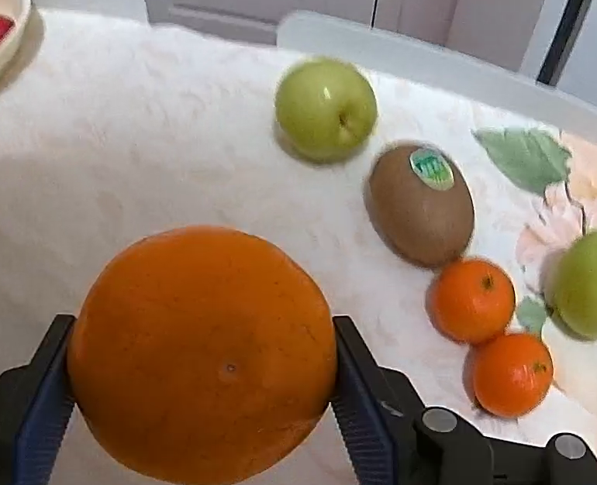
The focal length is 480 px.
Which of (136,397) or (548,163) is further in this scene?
(548,163)

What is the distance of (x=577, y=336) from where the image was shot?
20.6 cm

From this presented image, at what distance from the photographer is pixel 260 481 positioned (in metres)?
0.163

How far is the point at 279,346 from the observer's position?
0.291 ft

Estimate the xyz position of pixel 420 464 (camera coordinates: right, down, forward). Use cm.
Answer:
(2.3, 3.8, 7.6)

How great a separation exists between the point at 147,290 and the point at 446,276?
14.0cm

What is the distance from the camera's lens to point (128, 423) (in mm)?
84

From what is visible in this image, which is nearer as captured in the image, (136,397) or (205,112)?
(136,397)

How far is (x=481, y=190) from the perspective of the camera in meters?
0.251

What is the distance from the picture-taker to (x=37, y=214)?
22.1 cm

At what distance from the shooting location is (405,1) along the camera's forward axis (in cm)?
105.0

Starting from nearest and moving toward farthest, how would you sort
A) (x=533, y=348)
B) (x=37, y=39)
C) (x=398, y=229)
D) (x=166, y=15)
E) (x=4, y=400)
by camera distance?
(x=4, y=400)
(x=533, y=348)
(x=398, y=229)
(x=37, y=39)
(x=166, y=15)

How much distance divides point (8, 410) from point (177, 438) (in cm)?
3.2

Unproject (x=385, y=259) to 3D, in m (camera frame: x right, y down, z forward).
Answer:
(0.041, 0.008, 0.222)

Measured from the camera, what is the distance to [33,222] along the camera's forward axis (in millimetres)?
218

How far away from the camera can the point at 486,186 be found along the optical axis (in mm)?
254

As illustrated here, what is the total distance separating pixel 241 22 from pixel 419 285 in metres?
1.235

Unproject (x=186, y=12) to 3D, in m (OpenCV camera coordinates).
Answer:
(-0.305, -0.671, 1.253)

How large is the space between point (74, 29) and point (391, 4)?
960 millimetres

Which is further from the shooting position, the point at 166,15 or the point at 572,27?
the point at 166,15

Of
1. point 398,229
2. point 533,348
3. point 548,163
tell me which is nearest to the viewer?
point 533,348

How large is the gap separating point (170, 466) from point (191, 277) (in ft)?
0.126

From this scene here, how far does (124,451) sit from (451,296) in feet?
0.466
